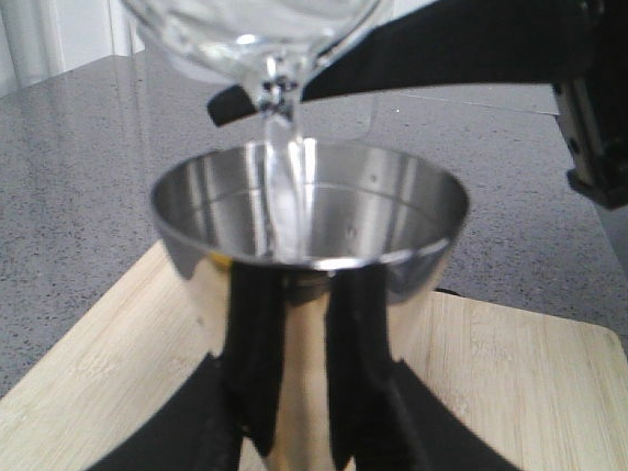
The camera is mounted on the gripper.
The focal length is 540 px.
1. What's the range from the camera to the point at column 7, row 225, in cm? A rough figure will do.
38cm.
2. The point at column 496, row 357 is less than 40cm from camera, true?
Yep.
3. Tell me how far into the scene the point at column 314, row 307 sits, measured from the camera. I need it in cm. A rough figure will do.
7cm.
